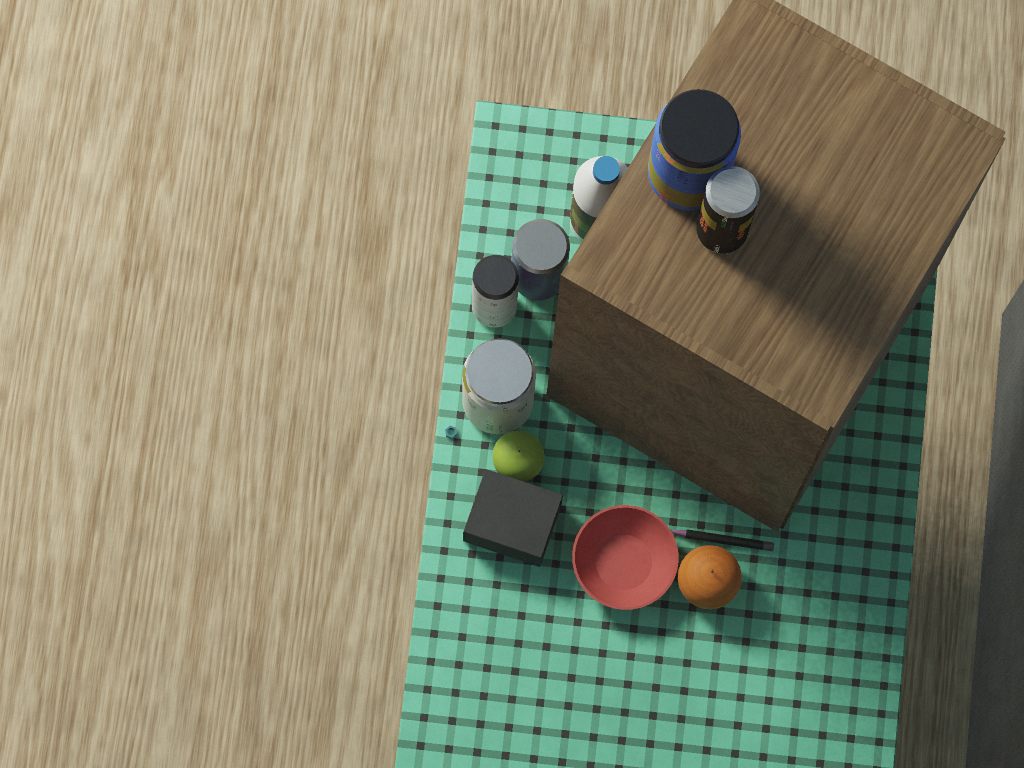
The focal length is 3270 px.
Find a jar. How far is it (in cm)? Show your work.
Pixel: (692, 146)
Edges: (653, 139), (734, 159)
Size in the image = √((734 − 653)² + (159 − 139)²) = 83 px
True size ≈ 8.2 cm
Depth = focal length × true size / size in the image = 3270 × 8.2 / 83 = 323.1 cm
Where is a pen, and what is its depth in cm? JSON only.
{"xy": [725, 539], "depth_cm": 378.0}
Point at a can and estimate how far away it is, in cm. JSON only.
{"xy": [540, 258], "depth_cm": 374.0}
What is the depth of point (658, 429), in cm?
367.0
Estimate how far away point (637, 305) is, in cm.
331.4
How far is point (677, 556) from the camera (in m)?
3.75
